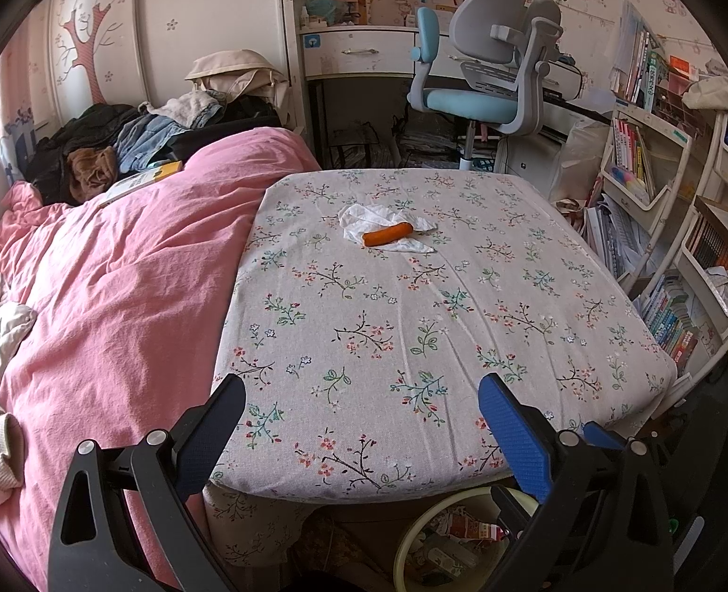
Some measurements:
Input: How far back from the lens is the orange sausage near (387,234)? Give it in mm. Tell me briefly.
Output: Depth: 341 millimeters.
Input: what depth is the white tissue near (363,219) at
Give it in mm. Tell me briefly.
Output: Roughly 365 millimeters.
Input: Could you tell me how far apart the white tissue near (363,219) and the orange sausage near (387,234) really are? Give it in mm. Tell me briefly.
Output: Just about 44 millimeters.
